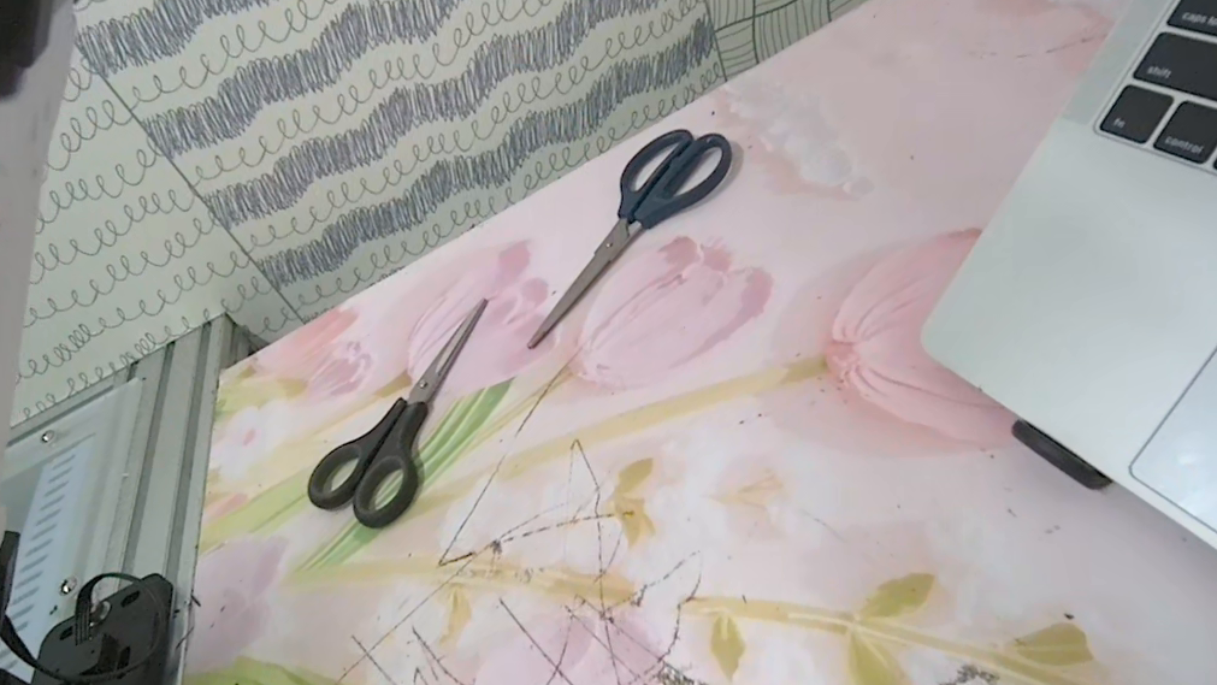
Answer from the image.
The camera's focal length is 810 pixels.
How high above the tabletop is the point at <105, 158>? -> About 12.6 centimeters.
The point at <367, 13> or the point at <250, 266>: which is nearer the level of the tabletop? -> The point at <250, 266>.
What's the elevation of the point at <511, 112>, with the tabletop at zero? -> About 2.4 centimeters.
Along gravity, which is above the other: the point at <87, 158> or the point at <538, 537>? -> The point at <87, 158>.
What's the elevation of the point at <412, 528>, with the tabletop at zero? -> About 0.0 centimeters.
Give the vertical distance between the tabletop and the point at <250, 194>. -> About 6.5 centimeters.
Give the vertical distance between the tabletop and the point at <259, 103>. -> About 10.9 centimeters.
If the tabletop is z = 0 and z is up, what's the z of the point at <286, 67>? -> About 11.9 centimeters.
